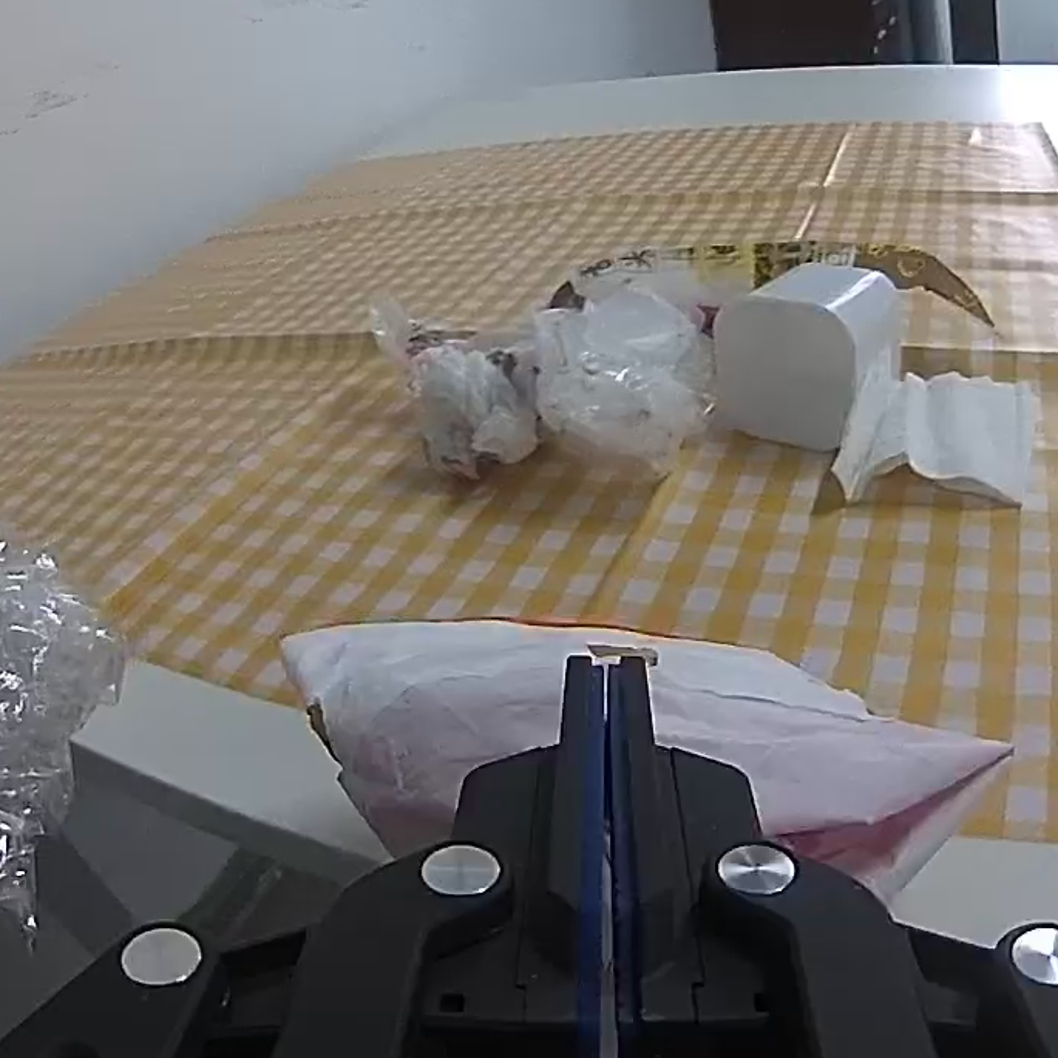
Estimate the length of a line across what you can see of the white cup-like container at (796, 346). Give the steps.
Real size ≈ 7.2 cm
Opposite edges: (715, 348), (899, 362)
Size in pixels = √((899 − 715)² + (362 − 348)²) = 185 px
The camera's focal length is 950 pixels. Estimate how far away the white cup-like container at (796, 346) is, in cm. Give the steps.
Depth = focal length × real size ÷ size in pixels = 950 × 7.2 ÷ 185 = 37.0 cm
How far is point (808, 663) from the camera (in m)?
0.27
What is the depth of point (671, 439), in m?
0.35
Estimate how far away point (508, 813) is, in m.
0.09
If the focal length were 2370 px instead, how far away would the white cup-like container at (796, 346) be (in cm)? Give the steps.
Depth = focal length × real size ÷ size in pixels = 2370 × 7.2 ÷ 185 = 92.2 cm
